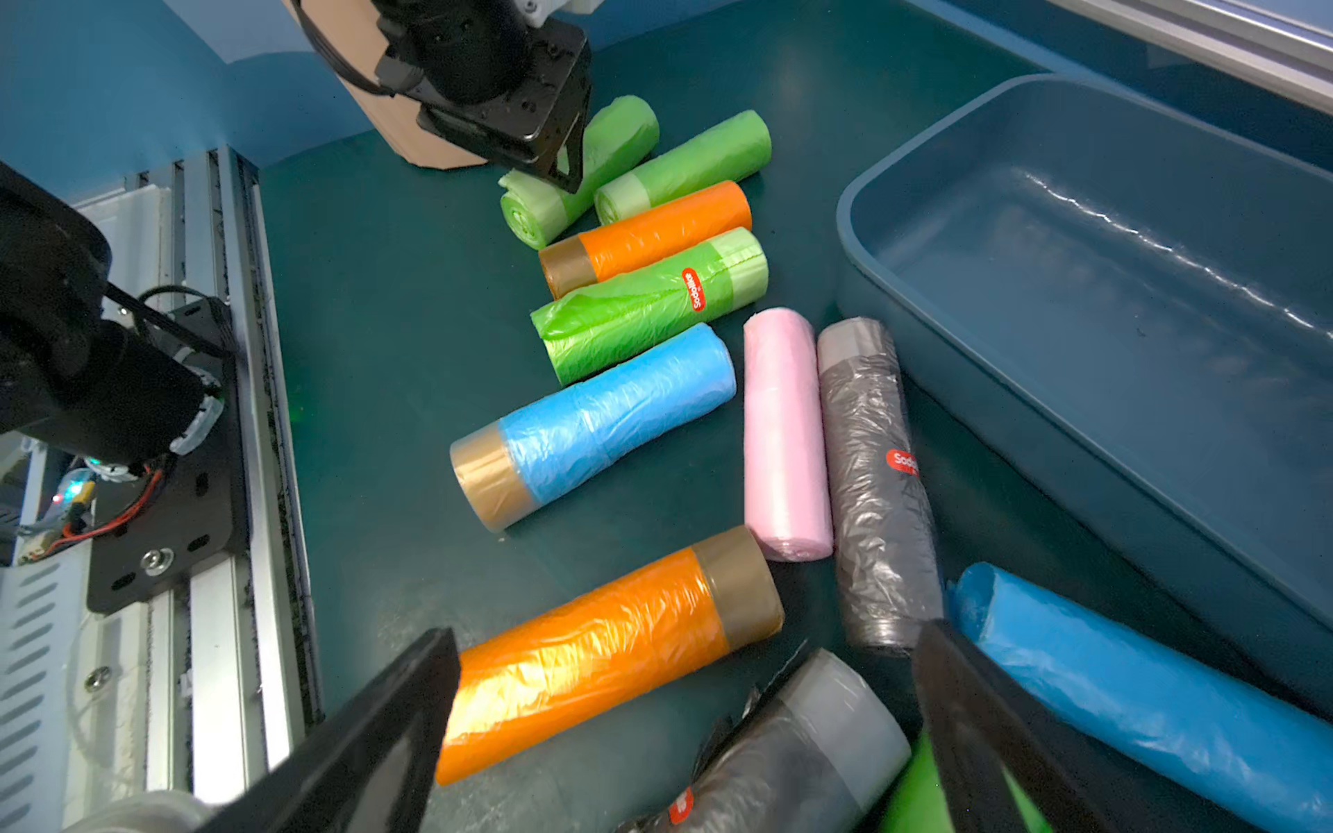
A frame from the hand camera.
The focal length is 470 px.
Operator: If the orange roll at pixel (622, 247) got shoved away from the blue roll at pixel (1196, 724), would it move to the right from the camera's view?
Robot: no
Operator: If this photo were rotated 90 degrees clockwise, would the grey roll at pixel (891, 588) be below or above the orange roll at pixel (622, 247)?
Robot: below
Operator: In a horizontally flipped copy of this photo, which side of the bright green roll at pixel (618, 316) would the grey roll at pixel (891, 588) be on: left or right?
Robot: left
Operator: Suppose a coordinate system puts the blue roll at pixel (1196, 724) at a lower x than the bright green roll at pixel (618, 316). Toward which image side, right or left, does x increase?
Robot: left
